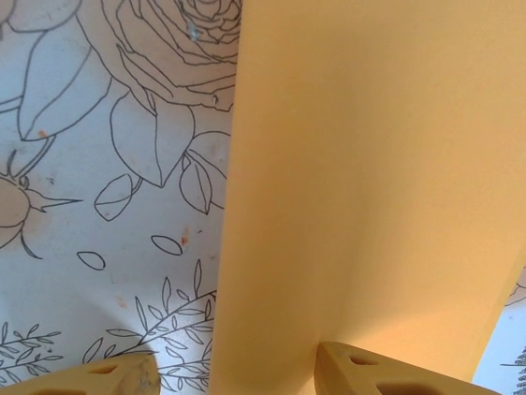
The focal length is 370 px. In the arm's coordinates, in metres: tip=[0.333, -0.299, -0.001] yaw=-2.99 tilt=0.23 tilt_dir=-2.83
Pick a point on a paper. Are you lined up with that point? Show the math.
Paper: at (80, 114)
Spot straight below the gripper: (230, 362)
Error right in the image ≈ -0.026 m
Error up in the image ≈ 0.062 m
Image right, in the arm's axes = (cos(yaw), sin(yaw)) = (cos(-2.99), sin(-2.99)) = (-0.989, -0.151)
Image up, in the arm's axes = (-sin(yaw), cos(yaw)) = (0.151, -0.989)
Move = error right × image right + error up × image up = -0.026 × (-0.989, -0.151) + 0.062 × (0.151, -0.989) = (0.035, -0.057) m
Target = tip + move = (0.333, -0.299) + (0.035, -0.057) = (0.368, -0.356) m
Distance to move = √(0.035² + (-0.057)²) = 0.067 m
Lined up (within 0.02 m)? 0.067 ≥ 0.02, so no
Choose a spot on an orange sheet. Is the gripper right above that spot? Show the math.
Orange sheet: at (374, 219)
Spot straight below the gripper: (230, 362)
Error right in the image ≈ 0.034 m
Error up in the image ≈ 0.036 m
Image right, in the arm's axes = (cos(yaw), sin(yaw)) = (cos(-2.99), sin(-2.99)) = (-0.989, -0.151)
Image up, in the arm's axes = (-sin(yaw), cos(yaw)) = (0.151, -0.989)
Move = error right × image right + error up × image up = 0.034 × (-0.989, -0.151) + 0.036 × (0.151, -0.989) = (-0.028, -0.041) m
Target = tip + move = (0.333, -0.299) + (-0.028, -0.041) = (0.305, -0.340) m
Distance to move = √((-0.028)² + (-0.041)²) = 0.050 m
Lined up (within 0.02 m)? 0.050 ≥ 0.02, so no
